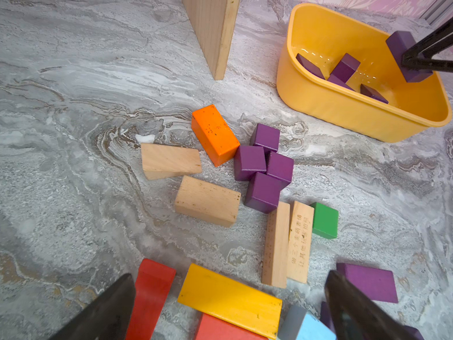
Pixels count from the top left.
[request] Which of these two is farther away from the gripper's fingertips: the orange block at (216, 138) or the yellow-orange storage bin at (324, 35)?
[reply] The yellow-orange storage bin
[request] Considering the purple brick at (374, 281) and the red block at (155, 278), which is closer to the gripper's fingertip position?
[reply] The red block
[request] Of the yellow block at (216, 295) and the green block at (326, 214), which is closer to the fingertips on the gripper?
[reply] The yellow block
